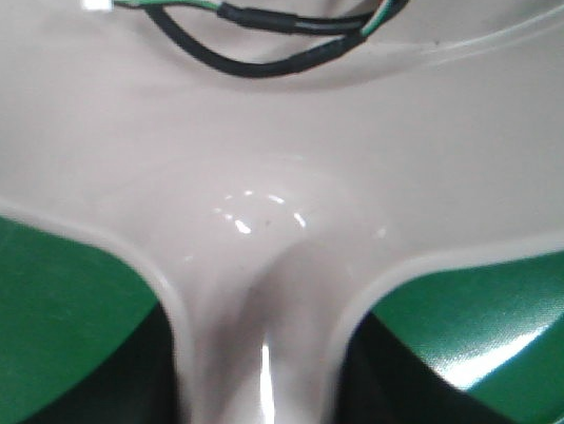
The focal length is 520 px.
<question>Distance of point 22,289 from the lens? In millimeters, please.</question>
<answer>Its depth is about 194 millimeters.</answer>
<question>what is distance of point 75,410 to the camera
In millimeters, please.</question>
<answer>It's 68 millimeters away.</answer>
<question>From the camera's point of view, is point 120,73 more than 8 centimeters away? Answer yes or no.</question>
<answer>yes</answer>
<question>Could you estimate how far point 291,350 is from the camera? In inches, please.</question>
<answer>About 4 inches from the camera.</answer>
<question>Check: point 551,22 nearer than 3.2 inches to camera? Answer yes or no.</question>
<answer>no</answer>
